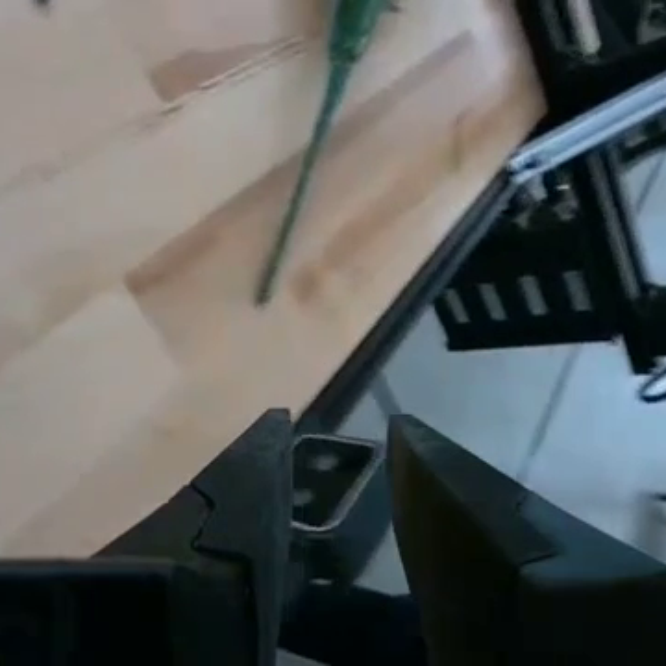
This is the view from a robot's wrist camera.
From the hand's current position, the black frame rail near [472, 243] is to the right.
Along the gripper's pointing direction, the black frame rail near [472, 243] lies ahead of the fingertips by twenty-nine centimetres.
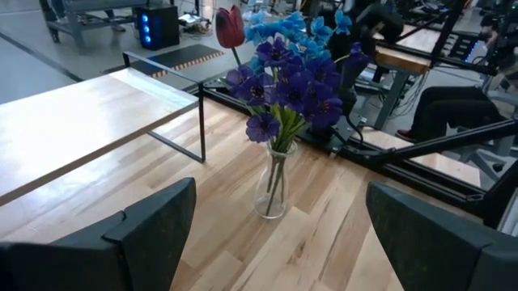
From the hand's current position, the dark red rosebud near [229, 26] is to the left.
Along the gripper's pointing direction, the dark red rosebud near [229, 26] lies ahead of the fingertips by twenty-four centimetres.
